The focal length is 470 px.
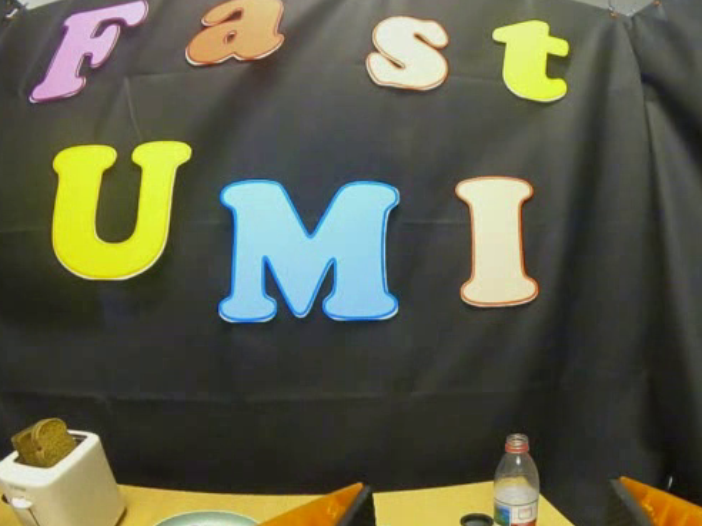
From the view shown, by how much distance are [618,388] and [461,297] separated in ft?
1.260

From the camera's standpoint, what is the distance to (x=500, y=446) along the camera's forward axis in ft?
2.766

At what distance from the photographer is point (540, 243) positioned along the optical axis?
92.1cm

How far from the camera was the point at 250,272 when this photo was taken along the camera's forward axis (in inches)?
35.59

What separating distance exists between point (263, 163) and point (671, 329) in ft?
2.951

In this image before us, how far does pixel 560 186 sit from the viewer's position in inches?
37.19

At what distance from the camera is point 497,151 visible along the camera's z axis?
97.0 cm

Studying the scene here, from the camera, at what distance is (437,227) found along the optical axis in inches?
36.60

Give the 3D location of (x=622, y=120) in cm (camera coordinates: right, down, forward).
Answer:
(64.3, -42.4, 95.3)

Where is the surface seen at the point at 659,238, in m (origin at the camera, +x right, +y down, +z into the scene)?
(0.631, -0.069, 0.802)

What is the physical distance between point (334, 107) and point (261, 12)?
0.368 meters

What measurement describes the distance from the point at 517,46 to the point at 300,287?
0.881m

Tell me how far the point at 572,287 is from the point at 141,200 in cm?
94.2

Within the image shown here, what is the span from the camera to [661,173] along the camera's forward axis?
0.848 meters

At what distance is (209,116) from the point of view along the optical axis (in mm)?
930

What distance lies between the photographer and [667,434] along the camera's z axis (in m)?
0.661

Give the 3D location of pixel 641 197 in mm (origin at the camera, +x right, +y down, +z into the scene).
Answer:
(628, -180, 867)

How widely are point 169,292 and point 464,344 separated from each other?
61.3cm

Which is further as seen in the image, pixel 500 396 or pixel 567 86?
pixel 567 86
